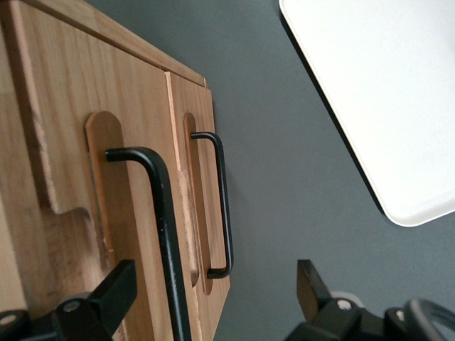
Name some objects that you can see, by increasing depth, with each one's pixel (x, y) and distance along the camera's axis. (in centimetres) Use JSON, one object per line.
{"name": "wooden cabinet", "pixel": [64, 62], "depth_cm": 13.5}
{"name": "white tray", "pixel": [385, 69], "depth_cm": 36.3}

